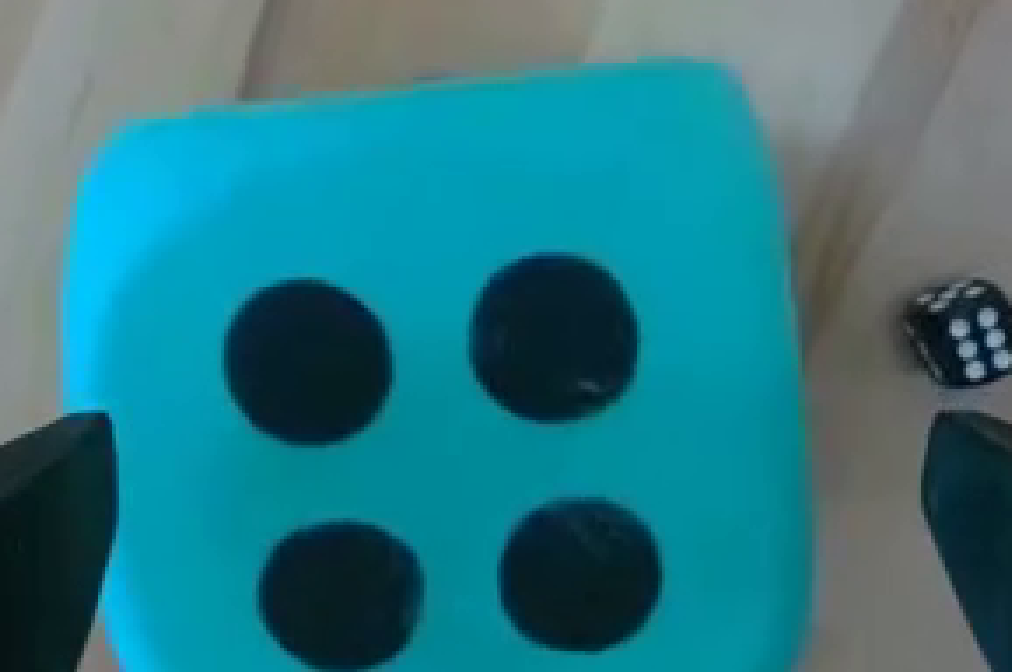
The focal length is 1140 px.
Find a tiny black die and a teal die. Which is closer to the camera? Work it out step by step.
Tiny black die: pixel (964, 337), depth: about 17.7 cm
Teal die: pixel (449, 456), depth: about 11.7 cm
Depths: 11.7 < 17.7
Closer: teal die
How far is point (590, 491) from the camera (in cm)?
11.6
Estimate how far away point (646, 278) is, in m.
0.113
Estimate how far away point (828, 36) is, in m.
0.184
